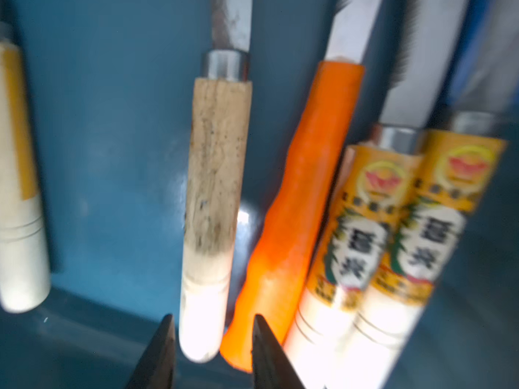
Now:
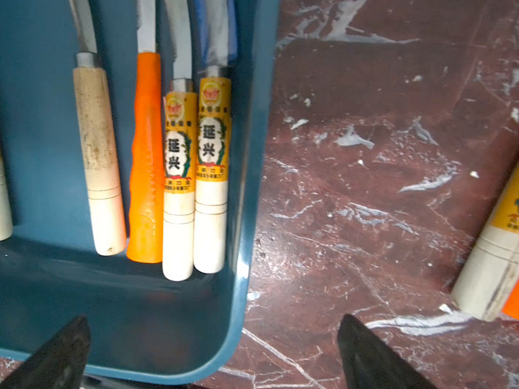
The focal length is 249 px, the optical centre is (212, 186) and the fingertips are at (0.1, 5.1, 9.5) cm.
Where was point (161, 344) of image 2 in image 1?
out of view
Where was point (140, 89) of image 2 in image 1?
[310, 126]
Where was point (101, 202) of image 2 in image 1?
[209, 296]
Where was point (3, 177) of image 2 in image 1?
[41, 217]
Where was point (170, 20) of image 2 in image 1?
[412, 3]
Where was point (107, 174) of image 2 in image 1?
[225, 259]
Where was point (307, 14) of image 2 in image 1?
out of view
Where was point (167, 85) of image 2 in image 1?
[361, 125]
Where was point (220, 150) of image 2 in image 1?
[446, 262]
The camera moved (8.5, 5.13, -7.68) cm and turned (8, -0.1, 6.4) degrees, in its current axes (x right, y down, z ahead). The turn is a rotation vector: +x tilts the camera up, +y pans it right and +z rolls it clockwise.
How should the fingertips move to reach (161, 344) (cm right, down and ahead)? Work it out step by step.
Same point in image 1: out of view, so can't triangulate
Depth ~ 17.0 cm
Right of the camera ~ -3.5 cm
Down from the camera ~ 10.1 cm
Offset = (right, down, depth) - fingertips = (-3.5, 10.1, 17.0) - (0.1, 5.1, 9.5) = (-3.6, 5.0, 7.5) cm
Between the fingers? no
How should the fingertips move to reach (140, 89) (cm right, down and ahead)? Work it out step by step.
Same point in image 1: (310, 126)
Lens distortion: small
Without the rotation = (310, 126) rotated by (-8, 0.1, -6.4) degrees = (303, 152)
Disparity in x = 303 - 140 = 163 px
Pixels from centre = 303 - 212 = 91 px
Depth = (focal length * move right - pixels from centre * move ahead) / disparity = (249 * 8.5 - 91 * (-7.68)) / 163 = (2116.5 - (-698.88)) / 163 = 2815.38 / 163 = 17.3 cm
Right of the camera ~ -5.0 cm
Down from the camera ~ -6.3 cm
Offset = (right, down, depth) - fingertips = (-5.0, -6.3, 17.3) - (0.1, 5.1, 9.5) = (-5.1, -11.4, 7.8) cm
Between the fingers? no
